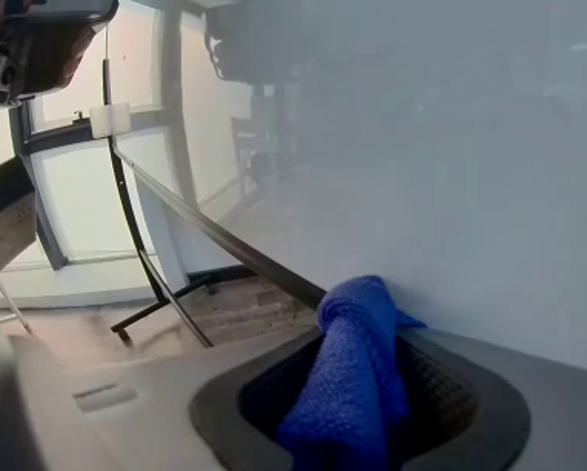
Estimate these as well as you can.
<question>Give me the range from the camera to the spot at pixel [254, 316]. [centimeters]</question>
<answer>120.2 centimeters</answer>
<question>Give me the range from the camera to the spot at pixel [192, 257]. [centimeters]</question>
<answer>132.2 centimeters</answer>
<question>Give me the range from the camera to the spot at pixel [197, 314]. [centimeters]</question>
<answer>122.8 centimeters</answer>
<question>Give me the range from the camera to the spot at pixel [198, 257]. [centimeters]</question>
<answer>132.9 centimeters</answer>
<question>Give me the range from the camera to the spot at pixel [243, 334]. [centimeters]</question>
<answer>112.3 centimeters</answer>
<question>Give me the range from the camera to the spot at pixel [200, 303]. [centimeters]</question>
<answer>127.9 centimeters</answer>
